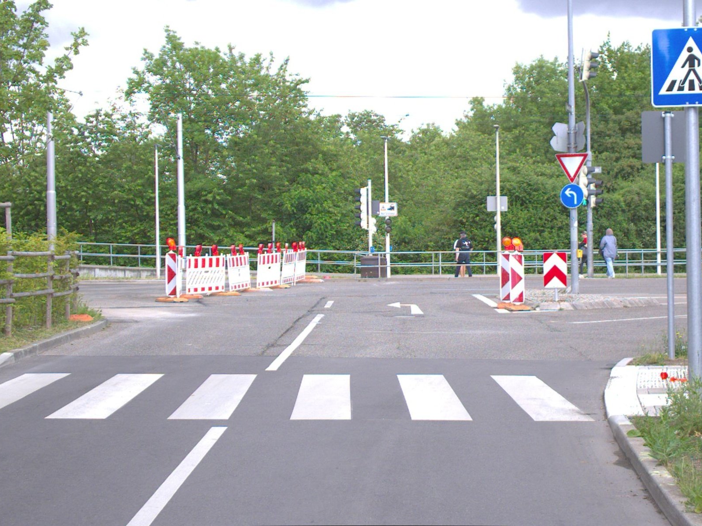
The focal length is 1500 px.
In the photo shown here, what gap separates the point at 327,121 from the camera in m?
68.8

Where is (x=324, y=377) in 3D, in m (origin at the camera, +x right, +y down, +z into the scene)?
(-0.28, 1.23, 16.25)

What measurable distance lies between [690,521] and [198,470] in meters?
3.48

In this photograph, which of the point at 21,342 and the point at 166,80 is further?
the point at 166,80

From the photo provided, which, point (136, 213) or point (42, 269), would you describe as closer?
point (42, 269)

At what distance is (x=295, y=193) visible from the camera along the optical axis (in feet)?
219

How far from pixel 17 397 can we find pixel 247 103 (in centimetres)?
5351

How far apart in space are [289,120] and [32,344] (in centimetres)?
4932

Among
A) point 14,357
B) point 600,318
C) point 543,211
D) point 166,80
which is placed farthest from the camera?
point 166,80

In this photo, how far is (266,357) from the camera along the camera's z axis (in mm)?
18894

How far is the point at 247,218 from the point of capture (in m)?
69.3

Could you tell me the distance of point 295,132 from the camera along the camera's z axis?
6691 cm

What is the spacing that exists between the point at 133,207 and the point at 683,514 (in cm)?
6159

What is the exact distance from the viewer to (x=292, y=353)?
63.7 ft

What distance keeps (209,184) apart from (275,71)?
7714 millimetres

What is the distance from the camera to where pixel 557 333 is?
24303mm

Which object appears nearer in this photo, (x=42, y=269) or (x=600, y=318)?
(x=42, y=269)

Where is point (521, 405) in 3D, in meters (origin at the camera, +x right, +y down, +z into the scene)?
(1.56, 1.29, 13.70)

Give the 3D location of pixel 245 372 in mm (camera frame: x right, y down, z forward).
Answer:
(-1174, 1212, 16806)

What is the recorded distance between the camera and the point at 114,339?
22.1 m

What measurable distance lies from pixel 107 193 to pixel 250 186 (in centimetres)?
644

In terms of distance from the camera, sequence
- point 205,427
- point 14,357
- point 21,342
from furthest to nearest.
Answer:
point 21,342 → point 14,357 → point 205,427

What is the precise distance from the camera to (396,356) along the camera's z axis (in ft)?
63.4
